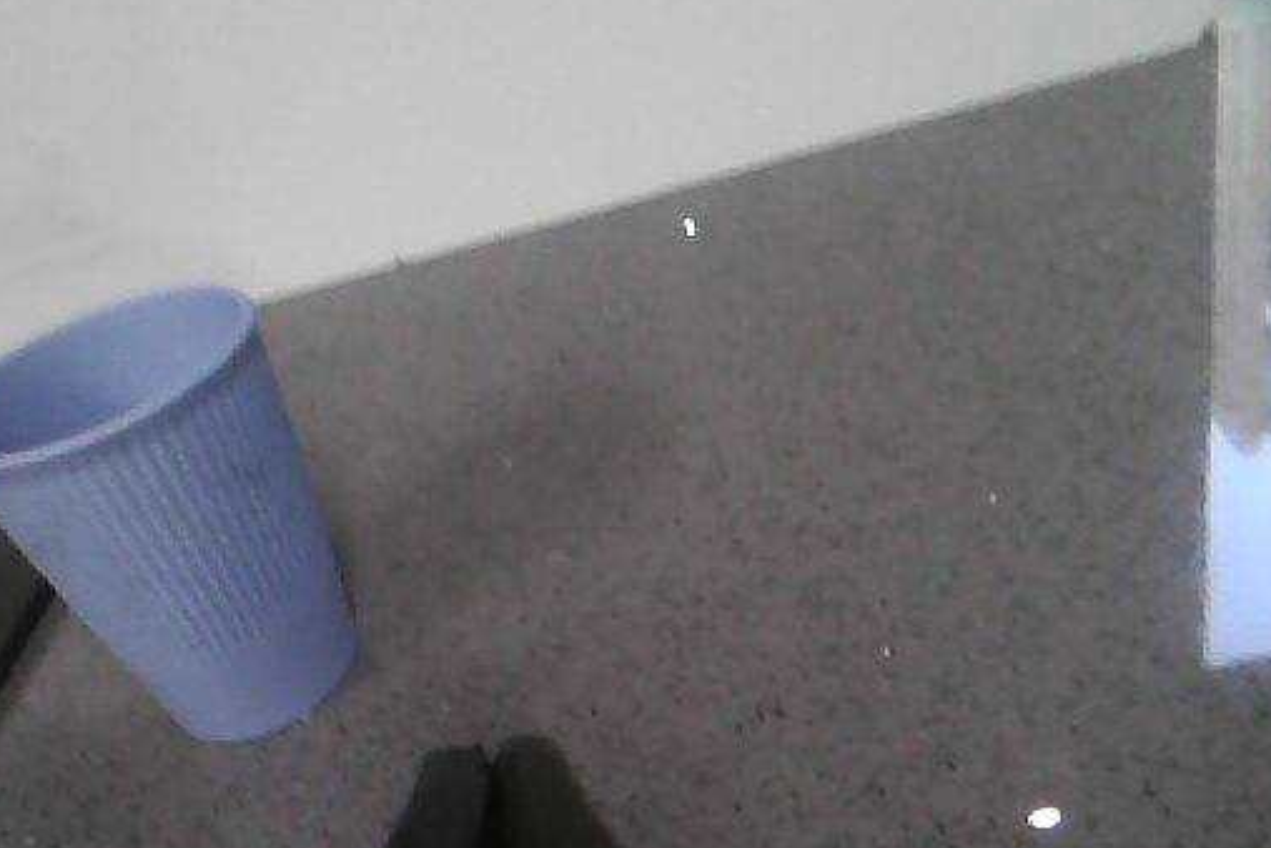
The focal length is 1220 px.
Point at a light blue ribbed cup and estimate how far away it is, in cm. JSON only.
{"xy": [126, 445], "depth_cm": 26.5}
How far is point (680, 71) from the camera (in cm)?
53.5
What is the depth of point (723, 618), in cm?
31.7
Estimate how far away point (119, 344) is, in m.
0.33
